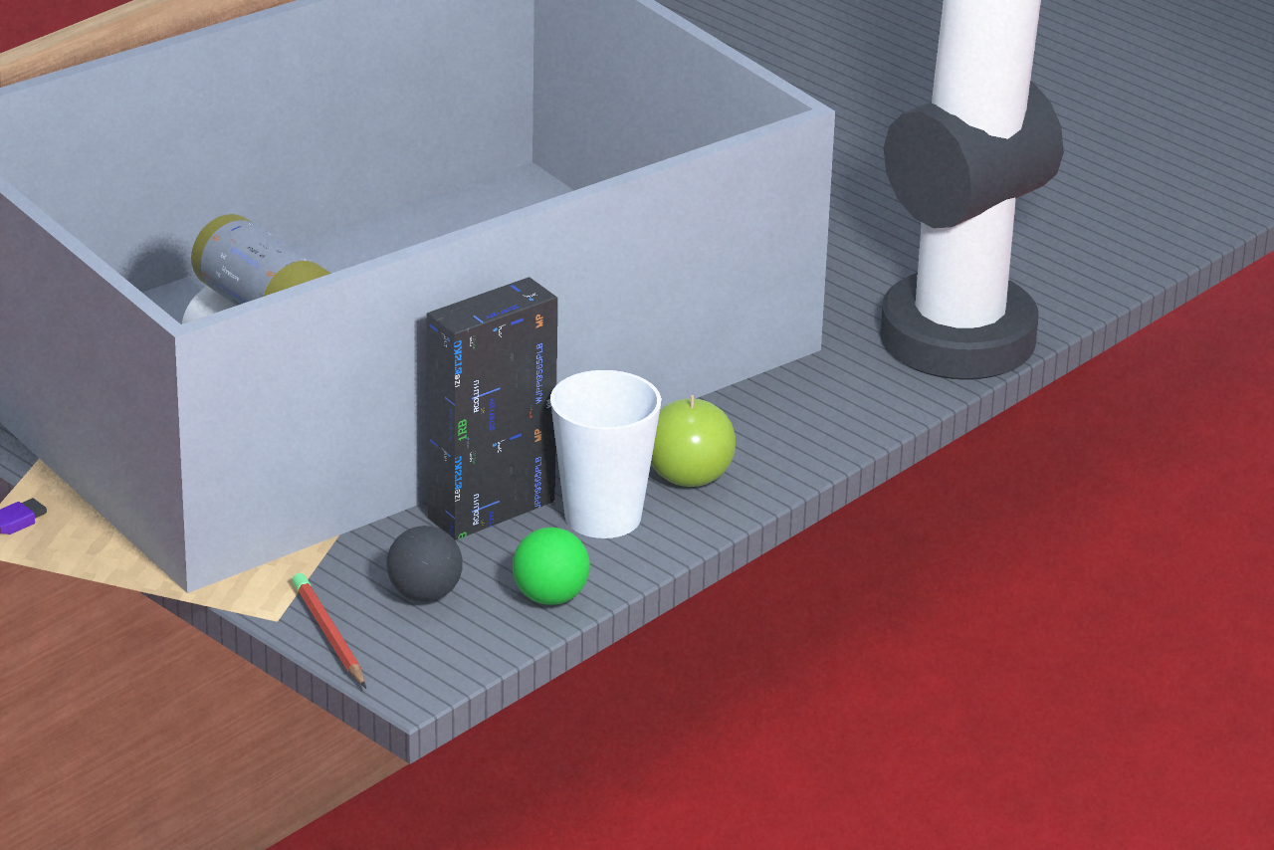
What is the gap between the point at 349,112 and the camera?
3173 millimetres

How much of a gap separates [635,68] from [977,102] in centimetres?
34.5

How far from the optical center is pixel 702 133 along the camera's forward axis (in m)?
3.10

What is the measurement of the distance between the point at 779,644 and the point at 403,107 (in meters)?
1.24

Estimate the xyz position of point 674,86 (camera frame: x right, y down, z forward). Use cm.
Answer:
(3.1, -27.9, 310.9)

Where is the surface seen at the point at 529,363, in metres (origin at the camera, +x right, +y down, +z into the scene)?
(-0.080, -0.045, 2.797)

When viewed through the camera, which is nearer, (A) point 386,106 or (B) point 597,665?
(A) point 386,106

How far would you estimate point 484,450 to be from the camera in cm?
280.9

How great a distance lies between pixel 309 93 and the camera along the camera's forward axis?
3.14 meters

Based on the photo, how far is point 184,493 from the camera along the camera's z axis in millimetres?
2722

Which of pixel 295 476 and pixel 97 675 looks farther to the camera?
pixel 97 675

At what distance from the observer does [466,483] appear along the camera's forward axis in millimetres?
2813

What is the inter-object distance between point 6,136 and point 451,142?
44.5 centimetres

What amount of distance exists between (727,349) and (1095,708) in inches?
51.80

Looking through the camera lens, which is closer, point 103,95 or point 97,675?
point 103,95

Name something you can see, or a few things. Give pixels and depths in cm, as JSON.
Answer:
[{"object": "box", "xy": [491, 407], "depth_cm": 279.3}]

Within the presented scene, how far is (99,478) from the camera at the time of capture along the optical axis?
283.4 cm

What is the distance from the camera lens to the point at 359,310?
2746mm
